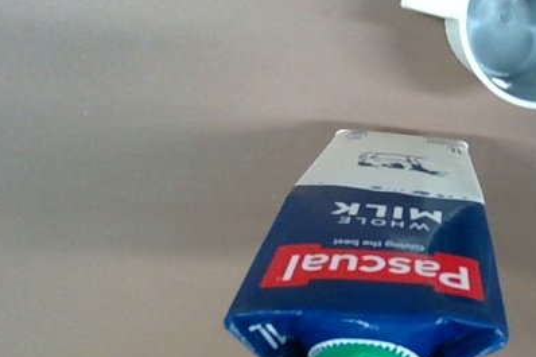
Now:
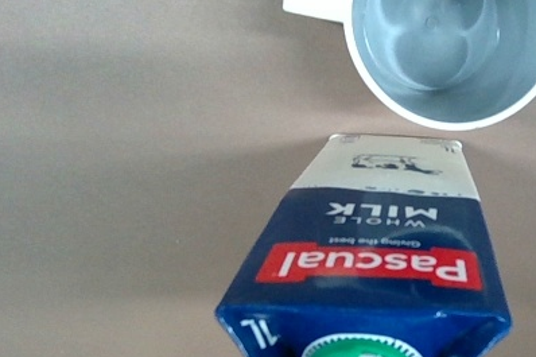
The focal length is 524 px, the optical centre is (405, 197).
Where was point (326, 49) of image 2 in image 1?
[417, 36]
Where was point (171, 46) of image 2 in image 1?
[284, 28]
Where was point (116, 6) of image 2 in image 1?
out of view
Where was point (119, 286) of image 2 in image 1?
[220, 232]
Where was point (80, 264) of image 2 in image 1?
[189, 211]
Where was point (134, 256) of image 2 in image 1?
[235, 206]
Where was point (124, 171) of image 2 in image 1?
[234, 133]
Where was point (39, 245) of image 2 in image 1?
[157, 194]
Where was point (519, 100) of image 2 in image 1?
out of view
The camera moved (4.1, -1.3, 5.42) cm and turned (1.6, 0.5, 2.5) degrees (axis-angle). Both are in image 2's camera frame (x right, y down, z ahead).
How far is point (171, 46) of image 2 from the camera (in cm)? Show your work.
In image 1: (284, 28)
Lens distortion: small
Without the rotation = (284, 28) rotated by (-1.6, -0.5, -2.5) degrees = (273, 49)
Disparity in x = 273 - 171 = 102 px
Pixels from centre = 273 - 405 = -132 px
Depth = (focal length × move right - pixels from centre × move ahead) / disparity = (524 × 4.1 - (-132) × 5.42) / 102 = (2148.4 - (-715.44)) / 102 = 2863.84 / 102 = 28.1 cm
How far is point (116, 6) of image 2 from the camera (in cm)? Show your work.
In image 1: out of view, so can't triangulate
Depth by eye ≈ 26.9 cm
